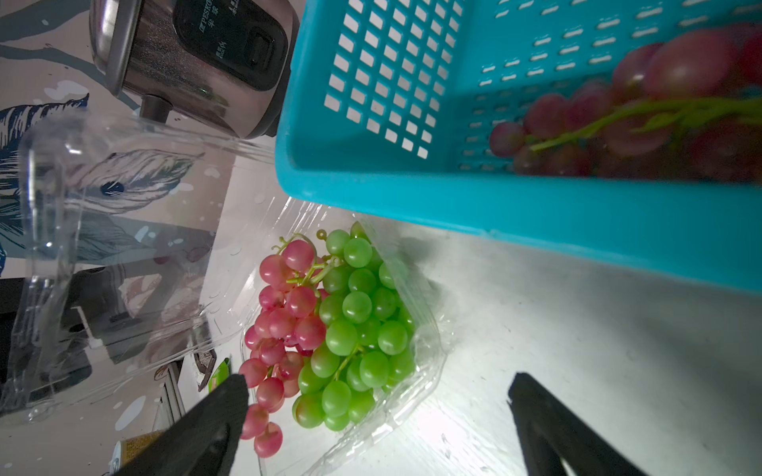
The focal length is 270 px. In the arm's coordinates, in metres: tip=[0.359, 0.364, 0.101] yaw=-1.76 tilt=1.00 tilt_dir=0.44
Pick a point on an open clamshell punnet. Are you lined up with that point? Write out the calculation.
Open clamshell punnet: at (433, 350)
Going straight down, the gripper lands at: (479, 362)
Error right in the picture ≈ -0.029 m
Error up in the picture ≈ 0.004 m
Picture right, in the arm's axes = (cos(yaw), sin(yaw)) = (cos(-1.76), sin(-1.76)) = (-0.188, -0.982)
Picture up, in the arm's axes = (-sin(yaw), cos(yaw)) = (0.982, -0.188)
Move = error right × picture right + error up × picture up = -0.029 × (-0.188, -0.982) + 0.004 × (0.982, -0.188) = (0.009, 0.028) m
Goal = tip + move = (0.359, 0.364) + (0.009, 0.028) = (0.368, 0.392) m
Distance to move = √(0.009² + 0.028²) = 0.029 m
Lined up (within 0.02 m)? 0.029 ≥ 0.02, so no
